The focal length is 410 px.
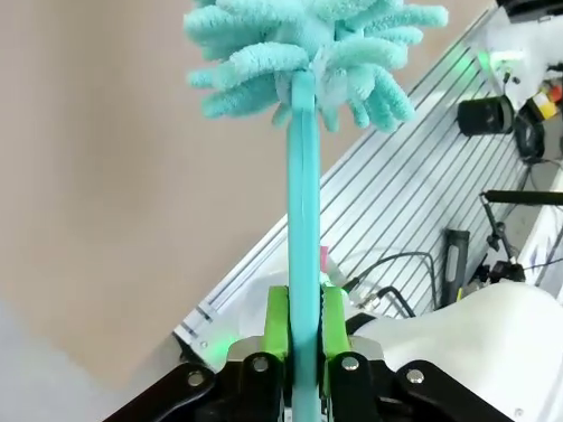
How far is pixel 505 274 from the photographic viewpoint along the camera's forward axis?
2.566ft

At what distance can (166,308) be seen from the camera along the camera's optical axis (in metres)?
0.369

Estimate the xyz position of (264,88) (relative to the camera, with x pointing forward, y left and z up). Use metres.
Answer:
(0.134, 0.006, 0.041)

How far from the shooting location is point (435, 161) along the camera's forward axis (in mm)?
758

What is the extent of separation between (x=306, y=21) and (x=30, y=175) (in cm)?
28.5

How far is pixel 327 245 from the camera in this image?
0.634 metres

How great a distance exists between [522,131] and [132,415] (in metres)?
1.101

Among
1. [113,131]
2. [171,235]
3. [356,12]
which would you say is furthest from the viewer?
[171,235]

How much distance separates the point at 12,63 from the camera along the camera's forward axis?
0.908 ft

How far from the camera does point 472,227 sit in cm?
84.2

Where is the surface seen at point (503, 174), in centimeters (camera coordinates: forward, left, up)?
(89.9, -54.7, 8.8)

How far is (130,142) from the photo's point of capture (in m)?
0.340

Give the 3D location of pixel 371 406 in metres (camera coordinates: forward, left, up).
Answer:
(0.087, -0.021, -0.047)

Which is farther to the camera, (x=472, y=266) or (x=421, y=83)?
(x=472, y=266)

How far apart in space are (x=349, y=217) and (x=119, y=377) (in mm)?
434

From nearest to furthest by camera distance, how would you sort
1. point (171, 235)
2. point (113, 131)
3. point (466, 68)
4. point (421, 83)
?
point (113, 131)
point (171, 235)
point (421, 83)
point (466, 68)

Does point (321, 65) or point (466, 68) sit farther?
point (466, 68)

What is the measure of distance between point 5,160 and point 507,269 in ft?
2.913

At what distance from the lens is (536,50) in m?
0.735

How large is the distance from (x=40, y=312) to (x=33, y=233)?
0.071 meters

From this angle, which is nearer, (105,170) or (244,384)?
(244,384)

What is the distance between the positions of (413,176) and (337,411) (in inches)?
27.25

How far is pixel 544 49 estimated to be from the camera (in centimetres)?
72.0
